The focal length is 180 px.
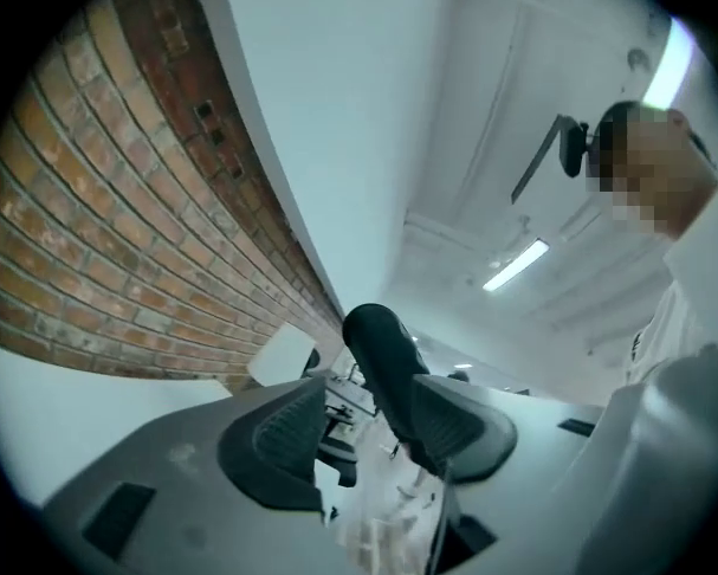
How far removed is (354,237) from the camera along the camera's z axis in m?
1.00

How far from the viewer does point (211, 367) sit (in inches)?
23.06

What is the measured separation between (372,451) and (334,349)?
2568 mm

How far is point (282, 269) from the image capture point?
0.78 metres

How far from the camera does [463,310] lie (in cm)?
317.4

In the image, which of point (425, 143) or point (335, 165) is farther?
point (425, 143)

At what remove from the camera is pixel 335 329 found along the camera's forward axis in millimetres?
2057

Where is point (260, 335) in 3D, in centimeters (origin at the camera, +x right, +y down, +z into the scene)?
(-49.7, 24.0, 83.3)

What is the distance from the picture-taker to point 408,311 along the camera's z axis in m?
3.28

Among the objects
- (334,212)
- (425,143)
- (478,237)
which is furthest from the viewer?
(478,237)

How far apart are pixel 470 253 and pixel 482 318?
1903 millimetres

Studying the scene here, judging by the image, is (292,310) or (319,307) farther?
(319,307)

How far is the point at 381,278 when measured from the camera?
7.857 ft

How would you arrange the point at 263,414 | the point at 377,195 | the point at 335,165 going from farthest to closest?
the point at 377,195
the point at 335,165
the point at 263,414

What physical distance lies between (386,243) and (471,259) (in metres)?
1.53

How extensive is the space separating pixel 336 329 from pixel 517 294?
326.1 cm

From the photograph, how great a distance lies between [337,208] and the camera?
70.8 centimetres

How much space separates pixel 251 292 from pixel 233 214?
12.64 inches

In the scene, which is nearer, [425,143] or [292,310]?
[292,310]

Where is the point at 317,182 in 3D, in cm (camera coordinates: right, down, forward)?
(-13.5, -33.6, 52.5)

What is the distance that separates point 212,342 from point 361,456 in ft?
13.06

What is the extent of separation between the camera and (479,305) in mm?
3172

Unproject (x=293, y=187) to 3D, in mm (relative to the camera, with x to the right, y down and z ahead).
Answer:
(-184, -280, 454)
